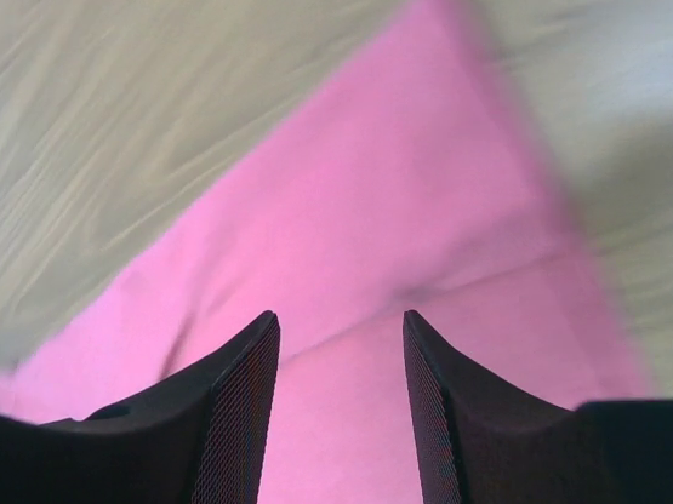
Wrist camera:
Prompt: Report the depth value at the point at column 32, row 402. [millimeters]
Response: Around 527 mm.

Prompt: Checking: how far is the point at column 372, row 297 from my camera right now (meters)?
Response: Around 0.256 m.

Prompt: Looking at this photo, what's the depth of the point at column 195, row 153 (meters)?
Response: It's about 0.309 m away.

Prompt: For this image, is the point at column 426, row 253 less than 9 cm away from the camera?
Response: No

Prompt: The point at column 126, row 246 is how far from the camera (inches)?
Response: Roughly 14.6 in from the viewpoint.

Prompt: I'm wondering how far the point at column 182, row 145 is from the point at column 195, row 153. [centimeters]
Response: They're about 1.3 cm apart.

